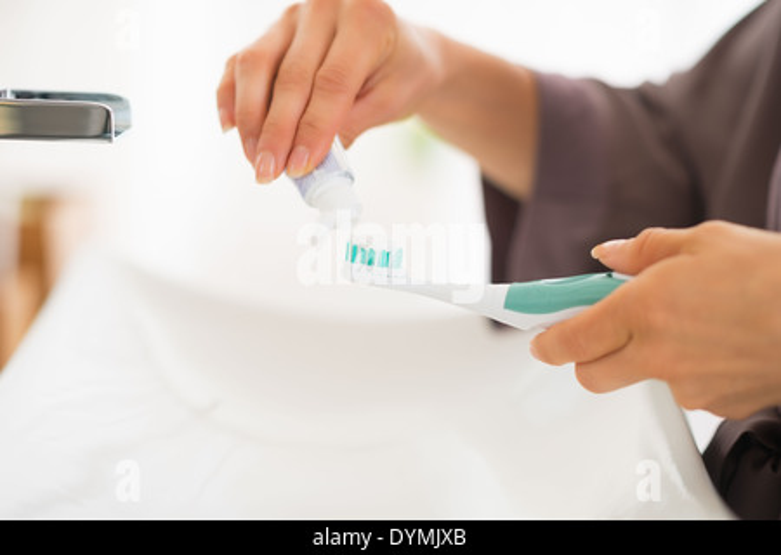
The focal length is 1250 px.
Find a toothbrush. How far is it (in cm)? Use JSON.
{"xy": [492, 295], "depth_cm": 56.3}
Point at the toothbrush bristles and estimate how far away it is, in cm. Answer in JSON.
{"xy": [374, 264], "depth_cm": 57.0}
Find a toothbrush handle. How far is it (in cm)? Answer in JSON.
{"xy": [561, 293], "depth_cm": 55.3}
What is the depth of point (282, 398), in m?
0.71
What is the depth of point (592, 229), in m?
0.85
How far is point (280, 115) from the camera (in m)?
0.61
